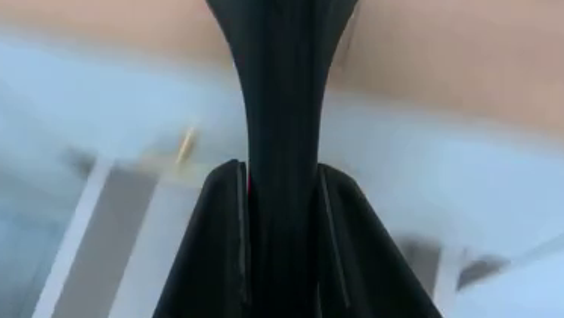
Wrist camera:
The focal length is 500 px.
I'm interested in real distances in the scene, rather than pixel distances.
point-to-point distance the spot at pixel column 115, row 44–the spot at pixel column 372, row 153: 5.1 in
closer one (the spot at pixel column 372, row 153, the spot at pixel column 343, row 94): the spot at pixel column 343, row 94
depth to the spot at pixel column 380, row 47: 8.3 in
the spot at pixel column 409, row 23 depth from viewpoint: 8.5 in
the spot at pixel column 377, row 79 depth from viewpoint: 8.1 in
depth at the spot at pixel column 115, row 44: 8.2 in
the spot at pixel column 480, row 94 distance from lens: 7.9 in
